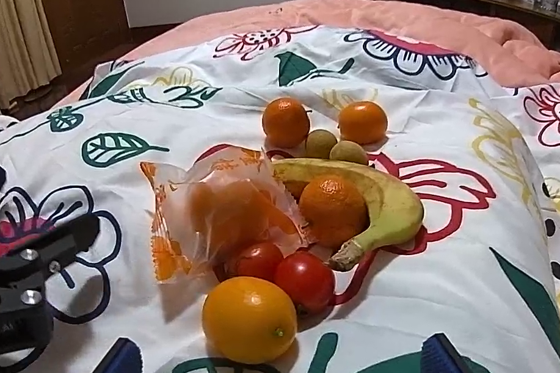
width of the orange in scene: 41 mm.
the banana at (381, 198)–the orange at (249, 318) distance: 99 mm.
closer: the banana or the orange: The orange.
